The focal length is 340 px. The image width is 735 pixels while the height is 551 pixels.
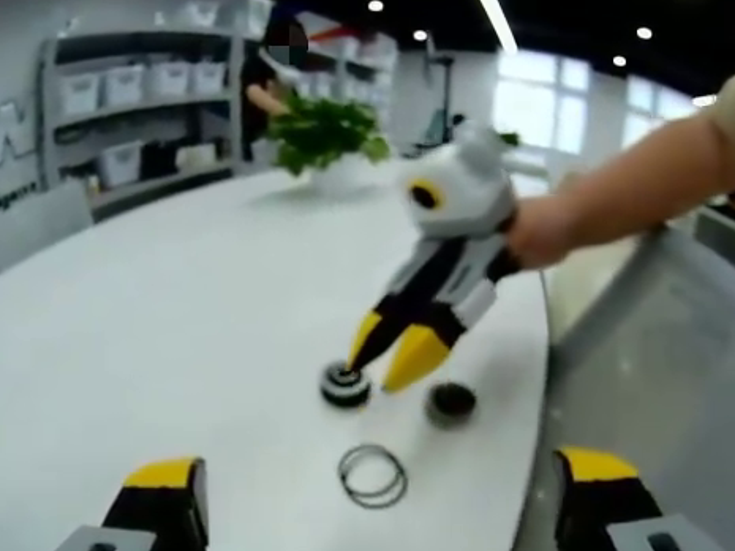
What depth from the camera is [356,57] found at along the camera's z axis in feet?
10.586

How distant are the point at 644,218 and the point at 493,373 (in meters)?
0.212

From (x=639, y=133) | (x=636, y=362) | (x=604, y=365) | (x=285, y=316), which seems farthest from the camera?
(x=639, y=133)

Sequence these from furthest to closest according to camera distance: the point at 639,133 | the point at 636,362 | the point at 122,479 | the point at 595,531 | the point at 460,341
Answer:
1. the point at 639,133
2. the point at 460,341
3. the point at 636,362
4. the point at 122,479
5. the point at 595,531

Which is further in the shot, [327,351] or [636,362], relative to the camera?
[327,351]

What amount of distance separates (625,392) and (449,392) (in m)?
0.156

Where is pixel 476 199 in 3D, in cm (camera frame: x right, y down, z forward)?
(7.3, -5.2, 21.4)

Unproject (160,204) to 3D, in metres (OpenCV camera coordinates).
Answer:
(-0.700, -0.255, 0.971)

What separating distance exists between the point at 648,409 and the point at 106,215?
2721mm

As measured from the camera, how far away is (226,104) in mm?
2555

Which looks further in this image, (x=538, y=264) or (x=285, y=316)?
(x=285, y=316)

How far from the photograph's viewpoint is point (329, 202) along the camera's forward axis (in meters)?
0.870

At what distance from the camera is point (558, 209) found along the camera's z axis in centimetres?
24.8

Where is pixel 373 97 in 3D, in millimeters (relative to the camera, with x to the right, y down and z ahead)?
(72, -2267, 3837)

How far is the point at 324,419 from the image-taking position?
251mm

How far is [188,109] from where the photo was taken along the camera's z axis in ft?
7.457

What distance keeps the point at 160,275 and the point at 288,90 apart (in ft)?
4.126

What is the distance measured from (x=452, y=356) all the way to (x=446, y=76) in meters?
2.184

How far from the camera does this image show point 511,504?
177 mm

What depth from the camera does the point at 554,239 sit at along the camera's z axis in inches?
9.69

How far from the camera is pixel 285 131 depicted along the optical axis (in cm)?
81.8

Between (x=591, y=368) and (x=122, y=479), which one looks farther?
(x=591, y=368)

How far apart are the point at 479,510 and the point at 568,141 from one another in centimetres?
511.5
